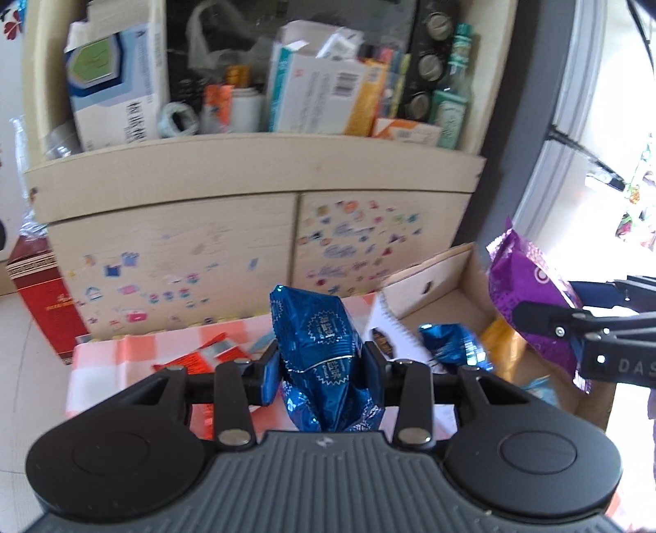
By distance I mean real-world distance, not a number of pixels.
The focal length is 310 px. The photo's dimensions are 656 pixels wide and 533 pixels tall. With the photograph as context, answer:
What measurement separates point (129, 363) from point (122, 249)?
0.12 meters

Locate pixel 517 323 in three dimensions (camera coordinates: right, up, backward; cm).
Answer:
(11.2, -2.8, -15.0)

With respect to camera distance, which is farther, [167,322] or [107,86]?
[167,322]

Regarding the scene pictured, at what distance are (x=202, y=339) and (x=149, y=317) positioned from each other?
7.1cm

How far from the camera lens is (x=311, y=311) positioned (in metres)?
0.15

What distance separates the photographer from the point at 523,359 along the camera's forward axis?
335 mm

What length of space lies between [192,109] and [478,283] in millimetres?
424

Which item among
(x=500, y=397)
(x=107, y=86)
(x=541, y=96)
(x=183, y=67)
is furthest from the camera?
(x=541, y=96)

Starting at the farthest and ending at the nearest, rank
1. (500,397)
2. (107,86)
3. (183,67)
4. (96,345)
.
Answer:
(96,345) → (183,67) → (107,86) → (500,397)

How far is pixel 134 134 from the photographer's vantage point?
8.39 inches

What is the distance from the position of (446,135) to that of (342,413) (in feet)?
1.27

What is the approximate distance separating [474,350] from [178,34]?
17.19 inches

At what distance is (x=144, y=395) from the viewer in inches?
2.92

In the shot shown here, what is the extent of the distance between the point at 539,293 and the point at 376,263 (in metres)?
0.28

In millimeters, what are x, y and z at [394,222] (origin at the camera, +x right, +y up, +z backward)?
(88, 67, -378)

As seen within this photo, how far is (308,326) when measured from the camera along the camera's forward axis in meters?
0.14

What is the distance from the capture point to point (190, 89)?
258mm

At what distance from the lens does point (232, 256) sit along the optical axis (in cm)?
31.4

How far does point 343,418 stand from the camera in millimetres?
121

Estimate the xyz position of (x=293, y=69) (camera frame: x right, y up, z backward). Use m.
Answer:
(-0.026, 0.174, -0.215)

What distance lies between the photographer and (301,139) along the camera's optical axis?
263 mm

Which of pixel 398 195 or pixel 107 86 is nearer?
pixel 107 86
